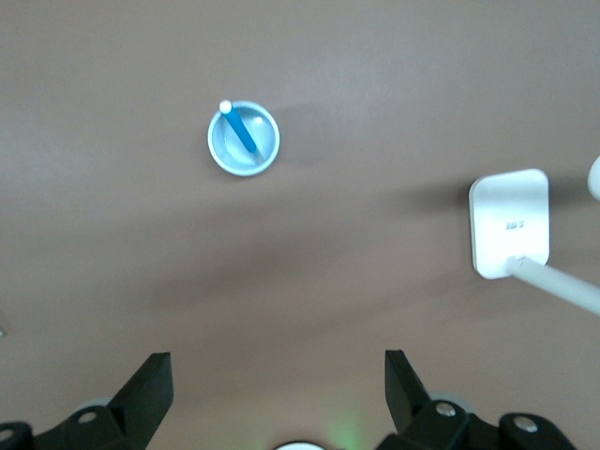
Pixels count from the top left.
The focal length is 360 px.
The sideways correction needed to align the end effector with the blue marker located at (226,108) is 8 centimetres left.
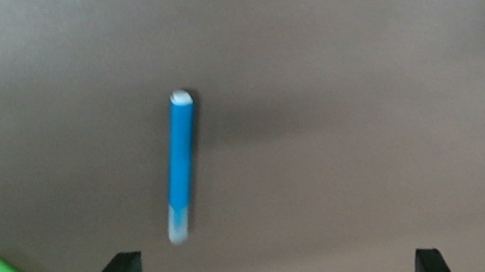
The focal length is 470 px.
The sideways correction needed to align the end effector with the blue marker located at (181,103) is 8 centimetres left.
